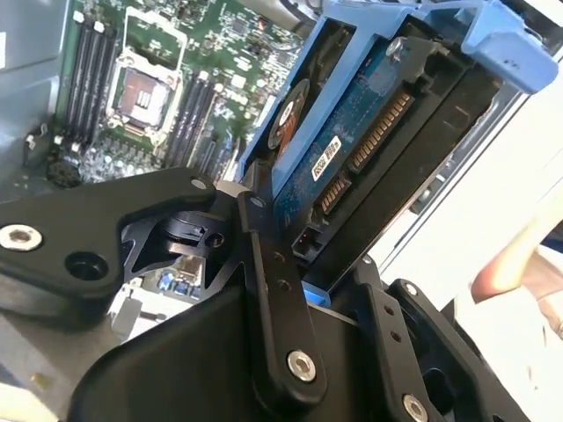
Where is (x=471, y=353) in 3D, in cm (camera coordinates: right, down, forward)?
(5.4, 4.1, 9.8)

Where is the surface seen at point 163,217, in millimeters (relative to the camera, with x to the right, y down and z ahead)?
(-32, 2, 94)

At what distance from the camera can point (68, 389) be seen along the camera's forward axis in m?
0.055

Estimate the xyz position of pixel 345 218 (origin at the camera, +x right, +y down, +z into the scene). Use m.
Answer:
(0.020, 0.003, 0.105)

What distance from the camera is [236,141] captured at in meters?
0.457

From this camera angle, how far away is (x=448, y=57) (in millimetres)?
84

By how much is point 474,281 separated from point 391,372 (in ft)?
3.087

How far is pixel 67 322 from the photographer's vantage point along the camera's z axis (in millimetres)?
63

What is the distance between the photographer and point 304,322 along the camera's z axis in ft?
0.249

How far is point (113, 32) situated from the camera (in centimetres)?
38.0

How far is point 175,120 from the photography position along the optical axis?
1.443ft

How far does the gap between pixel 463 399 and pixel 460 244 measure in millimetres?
577

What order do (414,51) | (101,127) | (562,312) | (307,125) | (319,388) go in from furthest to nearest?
(562,312) > (101,127) > (307,125) > (414,51) > (319,388)

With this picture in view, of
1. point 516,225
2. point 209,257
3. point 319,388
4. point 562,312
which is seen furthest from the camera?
point 562,312

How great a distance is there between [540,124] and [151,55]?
0.529m

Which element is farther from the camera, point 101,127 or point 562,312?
point 562,312

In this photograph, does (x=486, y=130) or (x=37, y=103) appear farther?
(x=37, y=103)

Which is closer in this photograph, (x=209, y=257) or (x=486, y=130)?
(x=209, y=257)

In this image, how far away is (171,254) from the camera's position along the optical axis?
0.104 m

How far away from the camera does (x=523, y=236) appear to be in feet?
2.380

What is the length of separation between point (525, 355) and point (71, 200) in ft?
3.142
